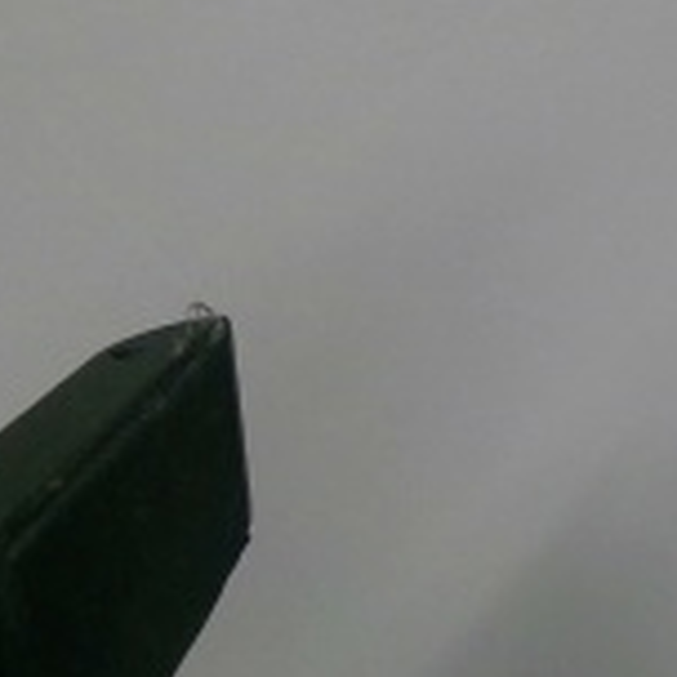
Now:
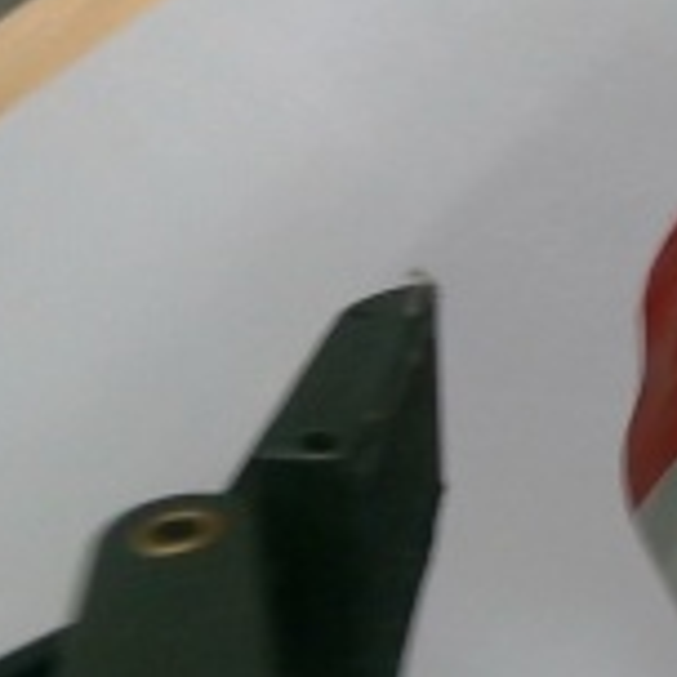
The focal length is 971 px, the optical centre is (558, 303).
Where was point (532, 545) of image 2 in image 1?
[545, 112]
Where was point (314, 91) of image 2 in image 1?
out of view
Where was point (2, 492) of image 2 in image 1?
out of view
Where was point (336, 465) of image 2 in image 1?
on the gripper
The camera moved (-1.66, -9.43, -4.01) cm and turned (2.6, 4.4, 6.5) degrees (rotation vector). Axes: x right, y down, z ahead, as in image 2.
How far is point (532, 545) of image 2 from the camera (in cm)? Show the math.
Match in image 1: (545, 112)
Lens distortion: small
Without the rotation = (545, 112) rotated by (-2.6, -4.4, -6.5) degrees = (452, 163)
Parallax in y = 163 - 545 = -382 px
Pixels from centre = 163 - 303 = -140 px
Depth = (focal length · move down - pixels from centre · move ahead) / parallax = (971 · (-9.43) - (-140) · (-4.01)) / (-382) = (-9156.53 - 561.4) / (-382) = -9717.93 / (-382) = 25.4 cm
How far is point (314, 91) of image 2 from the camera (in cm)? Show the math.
Match in image 1: out of view, so can't triangulate
Depth ≈ 37.3 cm
